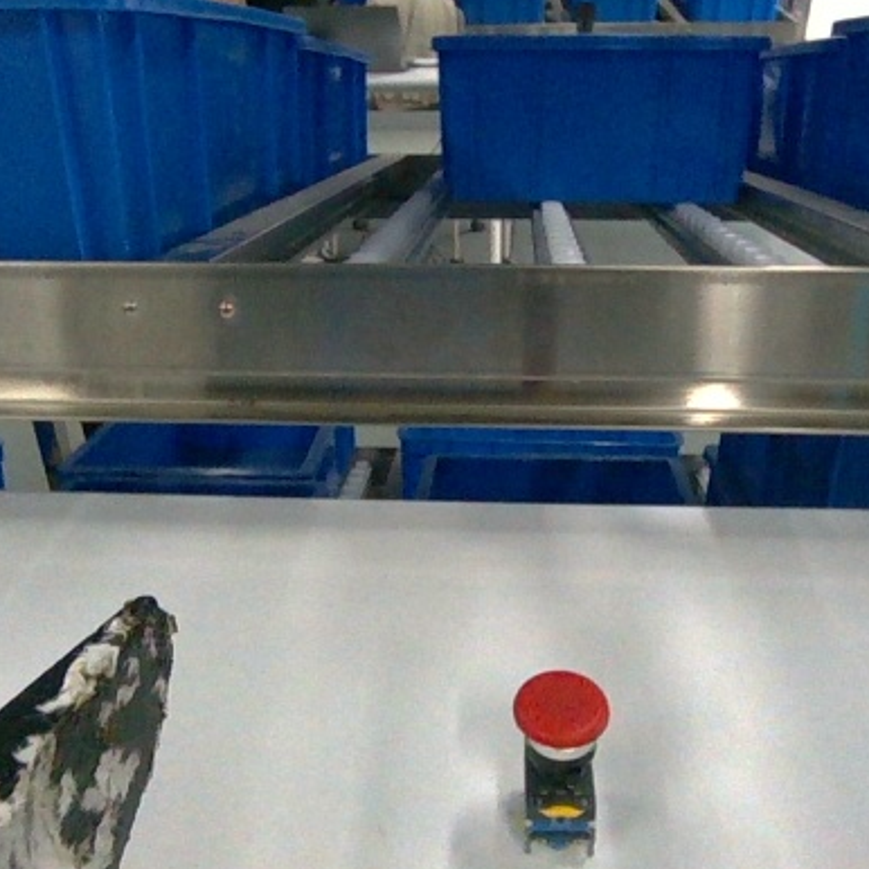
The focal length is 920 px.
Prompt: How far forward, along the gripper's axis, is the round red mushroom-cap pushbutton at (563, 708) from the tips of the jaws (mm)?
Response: around 179 millimeters

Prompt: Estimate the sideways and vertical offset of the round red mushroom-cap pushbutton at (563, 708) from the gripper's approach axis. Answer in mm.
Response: 28 millimeters to the right, 214 millimeters down

